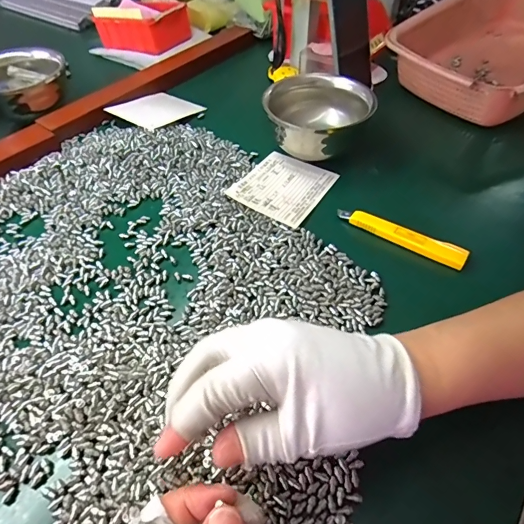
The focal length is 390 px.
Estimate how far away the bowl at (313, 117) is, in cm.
46.8
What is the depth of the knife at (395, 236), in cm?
38.8
